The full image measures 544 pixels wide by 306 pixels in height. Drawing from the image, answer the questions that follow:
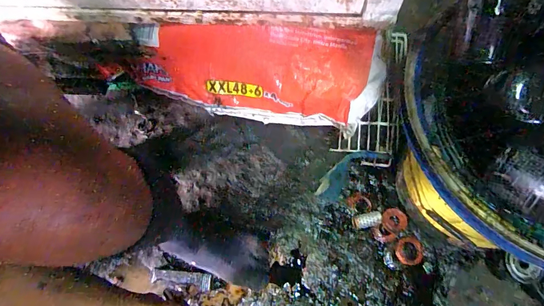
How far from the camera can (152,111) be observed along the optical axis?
2.562 feet

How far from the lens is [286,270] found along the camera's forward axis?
686mm

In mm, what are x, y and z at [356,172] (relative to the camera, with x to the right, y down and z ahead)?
(178, 41, 737)

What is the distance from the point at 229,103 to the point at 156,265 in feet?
1.118

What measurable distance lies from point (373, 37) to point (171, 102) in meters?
0.457

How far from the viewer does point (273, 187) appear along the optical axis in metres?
0.740

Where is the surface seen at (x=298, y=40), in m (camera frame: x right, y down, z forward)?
(0.043, -0.182, 0.571)

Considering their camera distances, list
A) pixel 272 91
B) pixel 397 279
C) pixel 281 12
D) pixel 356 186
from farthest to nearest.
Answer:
pixel 356 186 → pixel 397 279 → pixel 272 91 → pixel 281 12

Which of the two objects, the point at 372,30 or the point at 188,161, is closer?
the point at 372,30

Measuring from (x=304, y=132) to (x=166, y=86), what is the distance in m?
0.307

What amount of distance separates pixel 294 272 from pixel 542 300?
0.435 meters

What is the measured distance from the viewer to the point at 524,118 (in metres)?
0.376

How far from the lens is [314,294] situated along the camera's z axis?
26.33 inches

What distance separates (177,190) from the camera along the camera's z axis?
0.725m

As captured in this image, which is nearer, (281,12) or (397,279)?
(281,12)

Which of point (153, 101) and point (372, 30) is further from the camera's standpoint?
point (153, 101)

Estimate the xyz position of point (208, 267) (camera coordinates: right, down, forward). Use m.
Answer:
(-0.114, 0.203, 0.622)

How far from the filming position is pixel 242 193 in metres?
0.735

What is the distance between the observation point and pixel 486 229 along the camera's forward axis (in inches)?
15.33

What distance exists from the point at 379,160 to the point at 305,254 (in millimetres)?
247

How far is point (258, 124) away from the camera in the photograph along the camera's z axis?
2.573 feet

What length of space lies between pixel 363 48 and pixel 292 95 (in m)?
0.137

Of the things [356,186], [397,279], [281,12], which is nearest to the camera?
[281,12]
